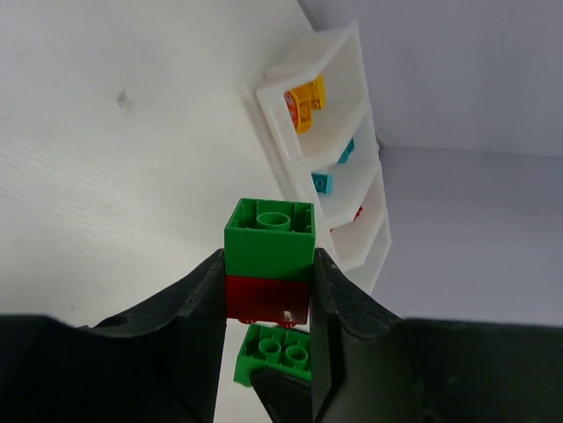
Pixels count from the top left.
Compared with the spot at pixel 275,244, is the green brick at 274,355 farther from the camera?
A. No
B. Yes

B

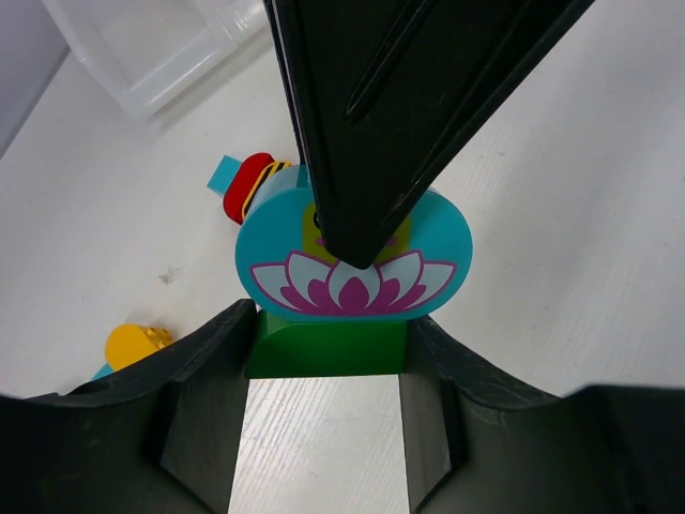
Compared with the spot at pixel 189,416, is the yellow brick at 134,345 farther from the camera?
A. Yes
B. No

A

